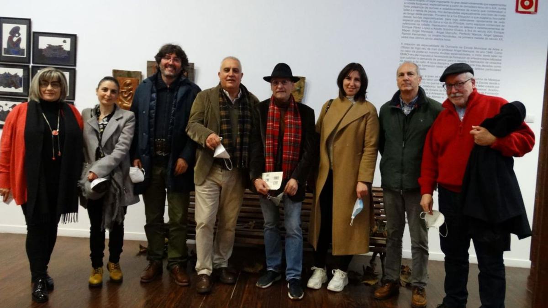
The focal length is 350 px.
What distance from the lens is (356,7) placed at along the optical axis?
3498 millimetres

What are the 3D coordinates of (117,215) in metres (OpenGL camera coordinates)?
(-1.10, -0.43, -2.44)

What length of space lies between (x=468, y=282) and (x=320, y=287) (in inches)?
54.6

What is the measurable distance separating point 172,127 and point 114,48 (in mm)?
1710

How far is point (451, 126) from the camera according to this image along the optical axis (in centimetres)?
213

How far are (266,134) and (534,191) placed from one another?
2.90 metres

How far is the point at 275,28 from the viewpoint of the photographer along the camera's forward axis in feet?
11.7

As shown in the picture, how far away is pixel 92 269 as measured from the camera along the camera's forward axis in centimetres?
275

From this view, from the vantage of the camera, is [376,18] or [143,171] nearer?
[143,171]

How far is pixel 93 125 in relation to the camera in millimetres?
2434

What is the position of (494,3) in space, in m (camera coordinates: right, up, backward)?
(2.16, 1.48, -3.43)

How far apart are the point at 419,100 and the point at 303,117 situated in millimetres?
801

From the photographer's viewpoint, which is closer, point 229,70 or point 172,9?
point 229,70

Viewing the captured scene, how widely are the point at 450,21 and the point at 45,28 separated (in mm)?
4136

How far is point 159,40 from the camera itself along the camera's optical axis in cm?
363

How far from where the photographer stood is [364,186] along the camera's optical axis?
2.43 metres

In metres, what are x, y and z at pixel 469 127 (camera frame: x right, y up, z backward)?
(1.14, 0.15, -2.04)

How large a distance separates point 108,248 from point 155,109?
1.75m

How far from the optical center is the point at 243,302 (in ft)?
7.79

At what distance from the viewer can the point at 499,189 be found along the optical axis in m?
1.90
